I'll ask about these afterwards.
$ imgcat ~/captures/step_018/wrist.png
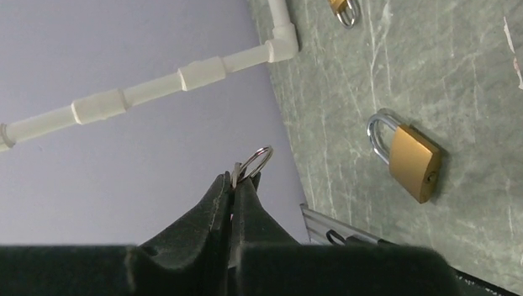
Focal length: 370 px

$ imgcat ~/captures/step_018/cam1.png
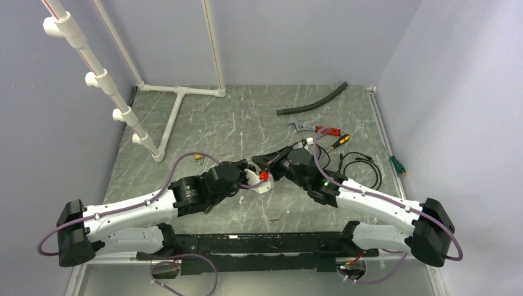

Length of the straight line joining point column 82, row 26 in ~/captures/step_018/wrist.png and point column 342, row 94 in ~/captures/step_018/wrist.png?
The distance from point column 82, row 26 in ~/captures/step_018/wrist.png to point column 342, row 94 in ~/captures/step_018/wrist.png is 0.494 m.
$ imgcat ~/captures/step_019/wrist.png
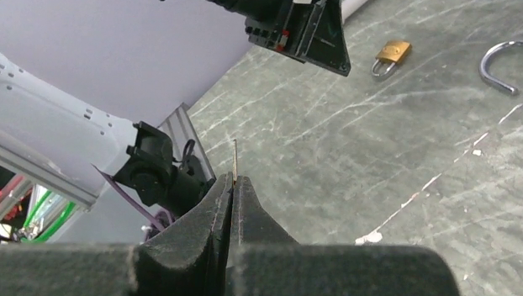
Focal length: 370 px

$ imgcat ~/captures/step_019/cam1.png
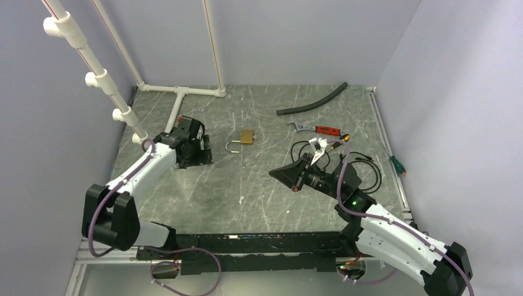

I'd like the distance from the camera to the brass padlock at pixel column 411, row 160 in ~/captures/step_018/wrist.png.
The brass padlock at pixel column 411, row 160 in ~/captures/step_018/wrist.png has a depth from the camera of 0.360 m.
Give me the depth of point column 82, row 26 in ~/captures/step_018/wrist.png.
The distance between the lens and point column 82, row 26 in ~/captures/step_018/wrist.png is 0.652 m.
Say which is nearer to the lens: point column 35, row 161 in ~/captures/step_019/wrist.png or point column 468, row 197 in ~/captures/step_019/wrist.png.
Weighing point column 35, row 161 in ~/captures/step_019/wrist.png against point column 468, row 197 in ~/captures/step_019/wrist.png for camera distance, the nearer is point column 468, row 197 in ~/captures/step_019/wrist.png.
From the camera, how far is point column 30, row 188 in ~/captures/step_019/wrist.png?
The camera depth at point column 30, row 188 in ~/captures/step_019/wrist.png is 1.176 m.
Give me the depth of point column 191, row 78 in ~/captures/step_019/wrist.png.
The range from the camera to point column 191, row 78 in ~/captures/step_019/wrist.png is 0.779 m.
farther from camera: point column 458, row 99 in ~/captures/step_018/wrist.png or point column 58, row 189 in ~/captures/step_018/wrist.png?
Between point column 458, row 99 in ~/captures/step_018/wrist.png and point column 58, row 189 in ~/captures/step_018/wrist.png, the more distant from the lens is point column 58, row 189 in ~/captures/step_018/wrist.png.
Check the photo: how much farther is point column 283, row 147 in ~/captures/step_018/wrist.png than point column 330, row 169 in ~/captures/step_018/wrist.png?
Point column 283, row 147 in ~/captures/step_018/wrist.png is farther from the camera than point column 330, row 169 in ~/captures/step_018/wrist.png by 0.174 m.
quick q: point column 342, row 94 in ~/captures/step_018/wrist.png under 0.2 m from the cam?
no
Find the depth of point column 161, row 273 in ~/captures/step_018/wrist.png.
Relative to the camera, point column 161, row 273 in ~/captures/step_018/wrist.png sits at a depth of 0.042 m.
